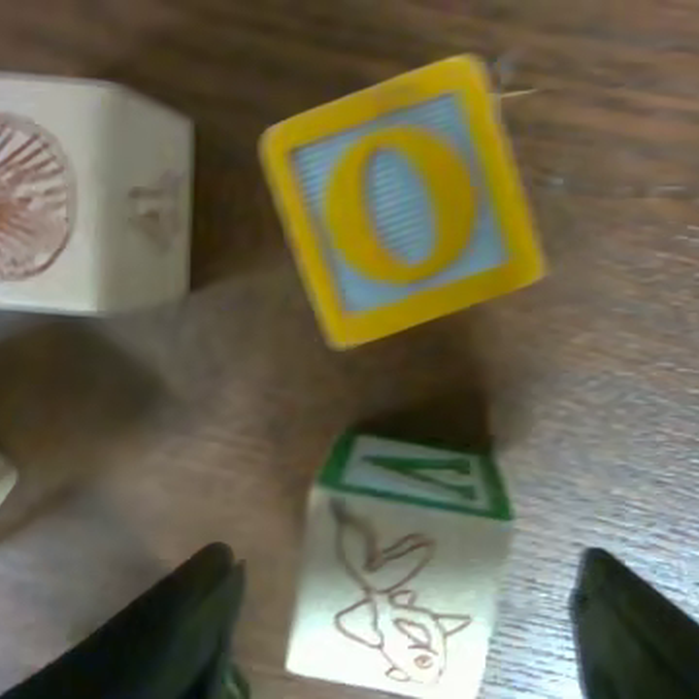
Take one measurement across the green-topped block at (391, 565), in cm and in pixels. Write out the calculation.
True size ≈ 2.8 cm
Endpoints: (305, 551), (497, 584)
Size in the image = √((497 − 305)² + (584 − 551)²) = 195 px
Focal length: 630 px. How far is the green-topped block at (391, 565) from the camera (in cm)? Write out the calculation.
Depth = focal length × true size ÷ size in the image = 630 × 2.8 ÷ 195 = 9.0 cm
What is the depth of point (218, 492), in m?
0.12
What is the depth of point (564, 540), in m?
0.12
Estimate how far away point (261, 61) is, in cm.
10.9
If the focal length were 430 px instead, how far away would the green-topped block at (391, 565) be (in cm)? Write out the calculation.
Depth = focal length × true size ÷ size in the image = 430 × 2.8 ÷ 195 = 6.2 cm
